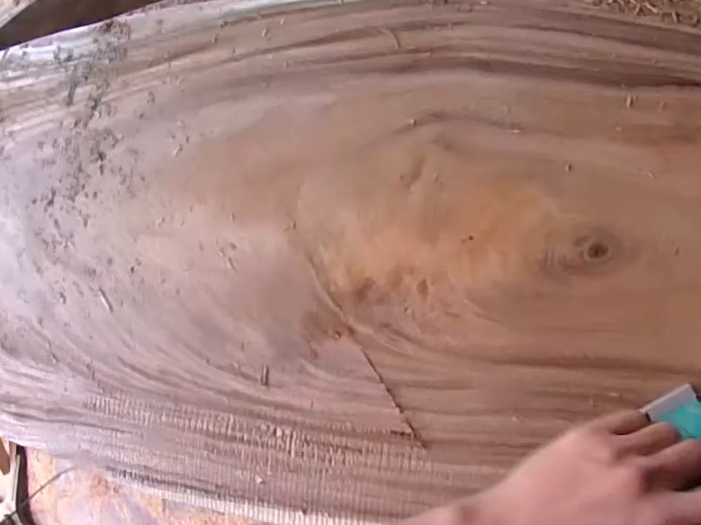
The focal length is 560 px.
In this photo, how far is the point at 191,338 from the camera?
42.9 centimetres

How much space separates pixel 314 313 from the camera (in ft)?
1.312

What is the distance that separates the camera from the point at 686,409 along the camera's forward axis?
0.294 m

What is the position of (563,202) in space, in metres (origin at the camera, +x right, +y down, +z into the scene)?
(0.146, -0.045, 0.367)

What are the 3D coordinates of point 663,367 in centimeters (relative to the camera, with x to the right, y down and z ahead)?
(20.8, 6.7, 32.3)

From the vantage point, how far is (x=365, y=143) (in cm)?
42.0

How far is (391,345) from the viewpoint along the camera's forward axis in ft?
1.242

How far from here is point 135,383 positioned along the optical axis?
0.440 meters

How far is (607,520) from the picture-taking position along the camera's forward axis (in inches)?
8.26

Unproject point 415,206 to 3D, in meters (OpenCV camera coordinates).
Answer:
(0.045, -0.040, 0.395)

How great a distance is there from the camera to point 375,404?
37.5cm

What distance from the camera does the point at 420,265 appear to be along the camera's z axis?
38.6 cm
